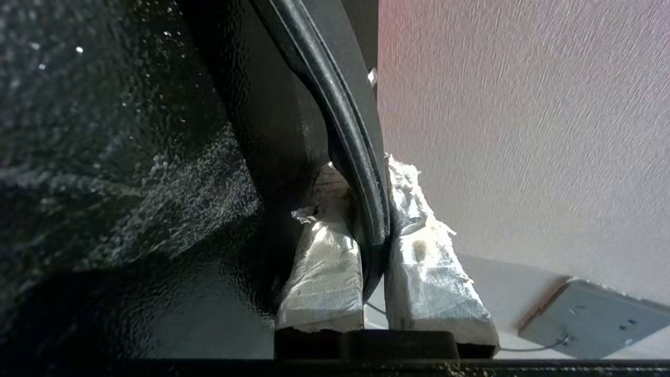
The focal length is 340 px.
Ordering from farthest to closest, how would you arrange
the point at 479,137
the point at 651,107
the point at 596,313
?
the point at 596,313 > the point at 479,137 > the point at 651,107

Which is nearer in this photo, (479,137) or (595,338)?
(479,137)

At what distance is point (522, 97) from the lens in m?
0.236

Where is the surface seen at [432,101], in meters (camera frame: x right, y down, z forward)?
(0.076, -0.070, 0.269)

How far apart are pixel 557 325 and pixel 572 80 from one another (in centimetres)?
37.3

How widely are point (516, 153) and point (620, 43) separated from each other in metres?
0.101

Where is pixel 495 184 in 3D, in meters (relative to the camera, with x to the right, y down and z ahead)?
(0.145, -0.003, 0.307)

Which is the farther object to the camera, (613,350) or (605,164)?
(613,350)

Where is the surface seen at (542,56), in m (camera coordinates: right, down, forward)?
(0.129, -0.084, 0.210)

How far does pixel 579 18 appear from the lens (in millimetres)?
187

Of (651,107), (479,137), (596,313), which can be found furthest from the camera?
(596,313)

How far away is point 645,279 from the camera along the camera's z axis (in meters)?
0.322

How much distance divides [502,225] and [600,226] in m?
0.082

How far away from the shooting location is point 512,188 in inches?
11.96

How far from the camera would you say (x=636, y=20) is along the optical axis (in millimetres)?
178

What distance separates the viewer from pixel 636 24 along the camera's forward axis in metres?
0.180

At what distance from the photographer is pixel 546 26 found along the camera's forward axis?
19.7 centimetres

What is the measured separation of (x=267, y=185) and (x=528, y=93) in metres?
0.210

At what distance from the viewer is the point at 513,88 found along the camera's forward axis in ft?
0.766

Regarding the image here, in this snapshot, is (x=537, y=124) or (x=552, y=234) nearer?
(x=537, y=124)

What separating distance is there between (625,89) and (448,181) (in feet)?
0.507

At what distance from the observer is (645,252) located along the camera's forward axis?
0.295 meters

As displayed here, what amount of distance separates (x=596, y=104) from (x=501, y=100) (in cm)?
5.8
